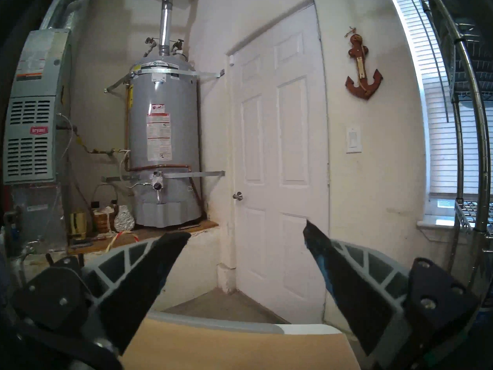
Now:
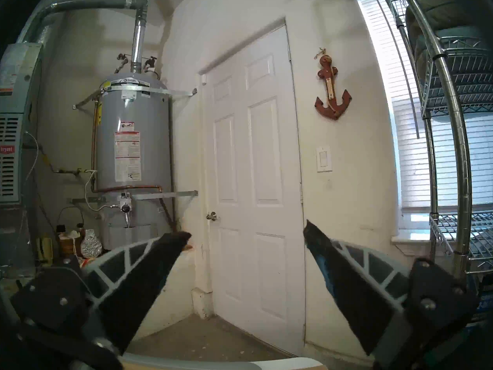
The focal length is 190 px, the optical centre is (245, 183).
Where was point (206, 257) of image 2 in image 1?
[231, 235]
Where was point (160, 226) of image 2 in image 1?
[189, 204]
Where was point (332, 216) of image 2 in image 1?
[359, 198]
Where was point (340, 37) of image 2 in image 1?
[371, 16]
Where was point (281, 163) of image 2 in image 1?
[309, 143]
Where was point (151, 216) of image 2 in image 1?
[181, 193]
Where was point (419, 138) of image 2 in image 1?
[448, 123]
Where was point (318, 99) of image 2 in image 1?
[349, 78]
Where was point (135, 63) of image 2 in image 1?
[163, 46]
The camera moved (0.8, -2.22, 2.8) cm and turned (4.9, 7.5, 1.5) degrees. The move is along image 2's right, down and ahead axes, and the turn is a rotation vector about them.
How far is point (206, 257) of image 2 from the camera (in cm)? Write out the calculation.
In image 1: (231, 235)
Lens distortion: small
Without the rotation = (231, 235) rotated by (-4.9, -7.5, -1.5) degrees = (206, 255)
Disparity in y = 255 - 257 = -2 px, too small to triangulate
Estimated depth ≈ 152.3 cm
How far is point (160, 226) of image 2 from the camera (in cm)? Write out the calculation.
In image 1: (189, 204)
Lens distortion: small
Without the rotation = (189, 204) rotated by (-4.9, -7.5, -1.5) degrees = (161, 224)
Disparity in y = 224 - 226 = -2 px, too small to triangulate
Estimated depth ≈ 150.1 cm
